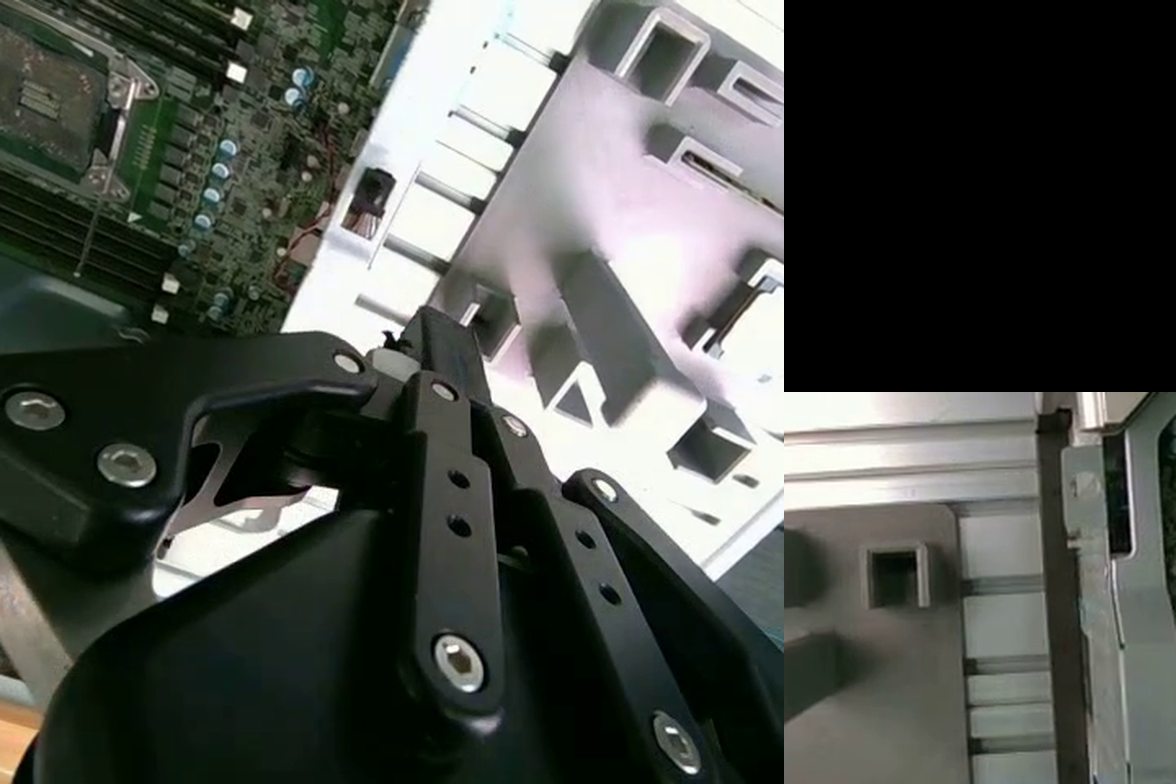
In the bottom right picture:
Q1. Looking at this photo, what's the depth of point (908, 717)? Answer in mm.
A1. approximately 376 mm

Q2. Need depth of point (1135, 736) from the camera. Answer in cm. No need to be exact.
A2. approximately 21 cm

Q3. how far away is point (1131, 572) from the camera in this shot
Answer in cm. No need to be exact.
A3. approximately 22 cm

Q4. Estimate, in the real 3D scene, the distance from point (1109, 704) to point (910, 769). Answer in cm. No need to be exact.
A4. approximately 16 cm

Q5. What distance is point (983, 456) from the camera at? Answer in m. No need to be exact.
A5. approximately 0.38 m

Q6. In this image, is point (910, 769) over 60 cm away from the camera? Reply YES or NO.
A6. NO

